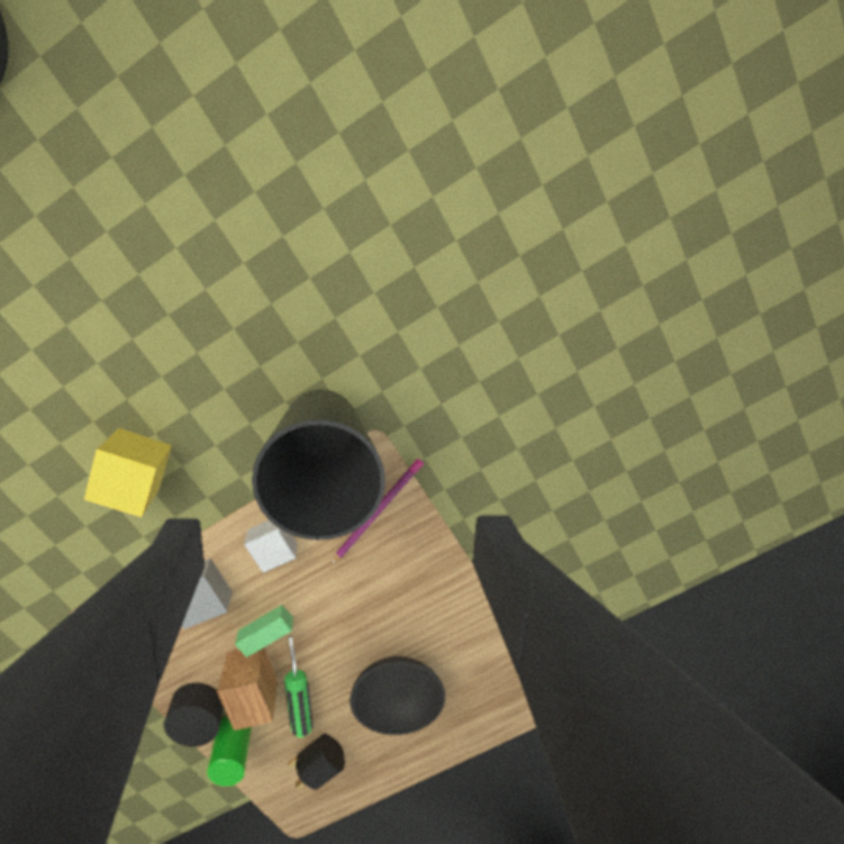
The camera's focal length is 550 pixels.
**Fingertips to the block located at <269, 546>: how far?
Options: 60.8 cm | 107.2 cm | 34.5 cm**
34.5 cm

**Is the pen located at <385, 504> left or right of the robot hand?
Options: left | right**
right

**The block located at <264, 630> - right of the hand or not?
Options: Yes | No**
No

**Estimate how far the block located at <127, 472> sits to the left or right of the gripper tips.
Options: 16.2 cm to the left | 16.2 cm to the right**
16.2 cm to the left

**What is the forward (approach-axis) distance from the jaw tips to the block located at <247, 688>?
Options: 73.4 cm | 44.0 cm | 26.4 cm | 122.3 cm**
26.4 cm

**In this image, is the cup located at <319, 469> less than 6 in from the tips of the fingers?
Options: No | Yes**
No

